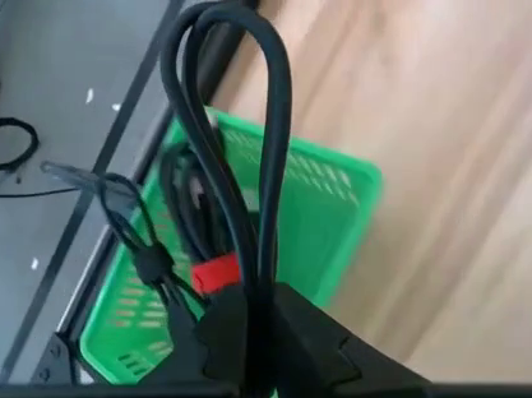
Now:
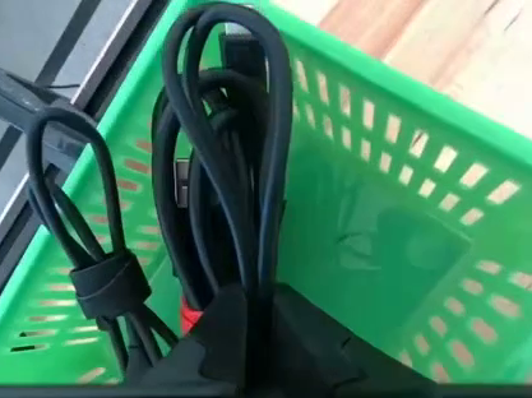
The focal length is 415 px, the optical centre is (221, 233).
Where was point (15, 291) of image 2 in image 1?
[111, 280]
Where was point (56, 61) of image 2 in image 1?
[102, 165]
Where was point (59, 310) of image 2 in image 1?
[134, 296]
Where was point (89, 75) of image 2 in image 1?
[138, 163]
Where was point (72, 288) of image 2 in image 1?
[141, 281]
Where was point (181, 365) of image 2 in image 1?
on the gripper
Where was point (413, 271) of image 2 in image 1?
[335, 238]
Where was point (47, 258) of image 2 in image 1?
[127, 259]
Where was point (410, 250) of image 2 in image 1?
[331, 227]
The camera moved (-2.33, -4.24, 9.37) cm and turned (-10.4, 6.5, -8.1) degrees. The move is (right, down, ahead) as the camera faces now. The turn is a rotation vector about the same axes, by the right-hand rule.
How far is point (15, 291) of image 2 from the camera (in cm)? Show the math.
In image 1: (111, 280)
Lens distortion: small
Corrected for the turn = (111, 280) rotated by (10.4, -6.5, 8.1) degrees = (59, 185)
Shift in y = 185 − 291 = -106 px
Pixels from centre = 185 − 233 = -48 px
Depth = (focal length × move down − pixels from centre × move ahead) / shift = (415 × (-4.24) − (-48) × 9.37) / (-106) = (-1759.6 − (-449.76)) / (-106) = -1309.84 / (-106) = 12.4 cm
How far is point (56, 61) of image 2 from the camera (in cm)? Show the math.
In image 1: (102, 165)
Lens distortion: small
Corrected for the turn = (102, 165) rotated by (10.4, -6.5, 8.1) degrees = (59, 58)
Shift in x = 59 − 56 = 3 px, too small to triangulate
Estimated depth ≈ 131.3 cm
